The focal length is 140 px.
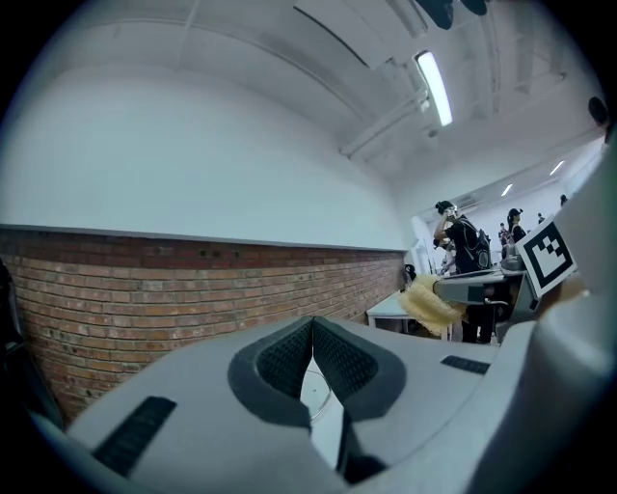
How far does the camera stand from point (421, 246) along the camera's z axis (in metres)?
3.232

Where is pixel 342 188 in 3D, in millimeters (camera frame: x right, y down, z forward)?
(355, -624, 1520)

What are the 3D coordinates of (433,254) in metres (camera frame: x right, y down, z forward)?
(3.604, 0.259, 3.531)

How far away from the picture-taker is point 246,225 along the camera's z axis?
750 mm

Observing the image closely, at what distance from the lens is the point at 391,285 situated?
2.014 m

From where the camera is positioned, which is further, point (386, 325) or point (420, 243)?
point (420, 243)

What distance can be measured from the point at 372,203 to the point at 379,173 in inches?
52.89

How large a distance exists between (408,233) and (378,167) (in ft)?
4.926

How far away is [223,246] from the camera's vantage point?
767mm

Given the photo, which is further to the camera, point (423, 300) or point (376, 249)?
point (376, 249)

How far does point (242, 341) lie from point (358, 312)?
4.978 ft

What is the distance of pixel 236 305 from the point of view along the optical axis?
727 mm

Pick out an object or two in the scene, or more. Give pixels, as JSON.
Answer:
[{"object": "glass pot lid", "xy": [315, 398]}]

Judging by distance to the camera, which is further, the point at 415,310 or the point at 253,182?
the point at 253,182

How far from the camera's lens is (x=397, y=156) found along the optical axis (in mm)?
2407

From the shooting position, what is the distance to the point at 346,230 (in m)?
1.341

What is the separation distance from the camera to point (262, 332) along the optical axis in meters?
0.080

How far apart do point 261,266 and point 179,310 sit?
516mm
